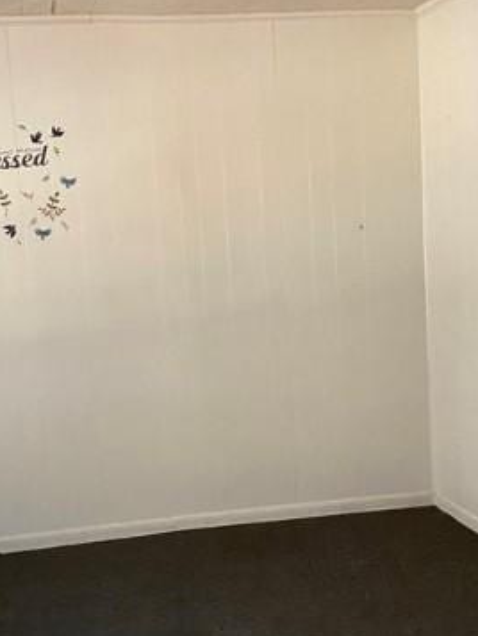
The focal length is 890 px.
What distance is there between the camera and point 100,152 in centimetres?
425

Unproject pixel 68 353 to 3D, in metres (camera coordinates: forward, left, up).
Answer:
(4.29, 0.83, -0.18)

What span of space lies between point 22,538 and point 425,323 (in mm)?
2308

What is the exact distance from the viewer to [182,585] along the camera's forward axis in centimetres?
375

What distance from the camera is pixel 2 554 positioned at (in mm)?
4234

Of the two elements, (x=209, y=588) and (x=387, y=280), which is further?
(x=387, y=280)

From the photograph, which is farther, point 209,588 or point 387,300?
point 387,300

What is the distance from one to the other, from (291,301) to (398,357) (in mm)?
638

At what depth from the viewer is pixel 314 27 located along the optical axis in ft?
14.4

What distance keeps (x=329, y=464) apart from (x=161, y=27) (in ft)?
7.58

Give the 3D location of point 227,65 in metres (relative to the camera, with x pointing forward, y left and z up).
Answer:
(4.34, 0.06, 1.22)

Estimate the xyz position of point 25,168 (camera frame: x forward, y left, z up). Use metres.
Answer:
(4.19, 1.00, 0.70)

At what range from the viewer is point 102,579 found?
386cm

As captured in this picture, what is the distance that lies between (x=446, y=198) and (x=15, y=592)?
2.70 m

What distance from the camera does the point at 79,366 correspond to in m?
4.30

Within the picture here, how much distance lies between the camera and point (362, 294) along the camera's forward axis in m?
4.54

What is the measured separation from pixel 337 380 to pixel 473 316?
2.56 ft

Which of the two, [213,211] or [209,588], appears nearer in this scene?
[209,588]

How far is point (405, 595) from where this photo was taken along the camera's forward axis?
3506 mm

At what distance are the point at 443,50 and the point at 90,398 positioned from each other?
236 centimetres

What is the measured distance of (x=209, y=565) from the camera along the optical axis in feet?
12.9
